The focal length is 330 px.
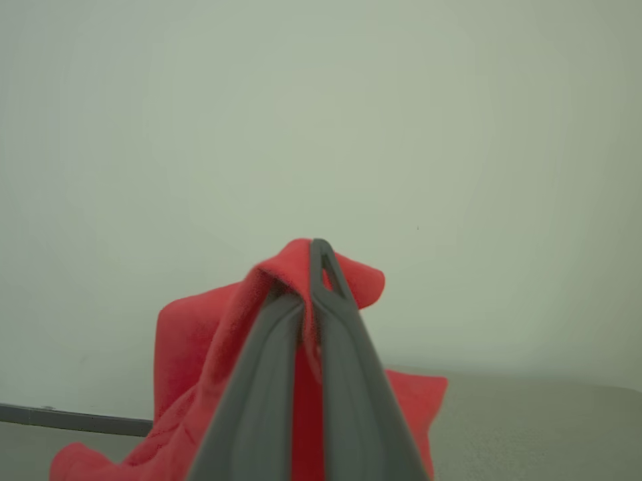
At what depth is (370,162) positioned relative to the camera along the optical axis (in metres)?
0.557

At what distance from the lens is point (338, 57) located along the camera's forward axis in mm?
504

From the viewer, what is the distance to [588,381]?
79.1cm

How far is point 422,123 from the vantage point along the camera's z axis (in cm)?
54.8

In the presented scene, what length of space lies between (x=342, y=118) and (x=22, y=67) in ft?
1.553

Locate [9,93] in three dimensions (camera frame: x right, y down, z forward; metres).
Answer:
(-0.460, -0.219, 0.451)

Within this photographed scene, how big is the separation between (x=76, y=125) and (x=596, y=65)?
2.636 ft

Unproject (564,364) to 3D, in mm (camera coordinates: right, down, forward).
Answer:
(548, 280, 761)

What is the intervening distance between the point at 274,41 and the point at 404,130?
23.4cm

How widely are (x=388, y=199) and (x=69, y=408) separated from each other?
76.1cm

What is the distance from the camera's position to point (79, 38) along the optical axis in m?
0.449

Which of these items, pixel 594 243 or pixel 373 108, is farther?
pixel 594 243

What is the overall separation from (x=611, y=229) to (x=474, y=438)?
0.496m

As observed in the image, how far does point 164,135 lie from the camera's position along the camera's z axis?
50.3cm

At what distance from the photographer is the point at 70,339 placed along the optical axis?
0.570 meters

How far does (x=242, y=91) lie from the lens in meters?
0.502

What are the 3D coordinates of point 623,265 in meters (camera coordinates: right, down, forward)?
(0.605, 0.051, 0.696)

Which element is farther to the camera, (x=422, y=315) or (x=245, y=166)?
(x=422, y=315)

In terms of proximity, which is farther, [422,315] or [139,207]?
[422,315]

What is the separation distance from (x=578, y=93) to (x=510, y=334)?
452 mm

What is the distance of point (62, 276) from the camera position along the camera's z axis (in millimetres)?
537
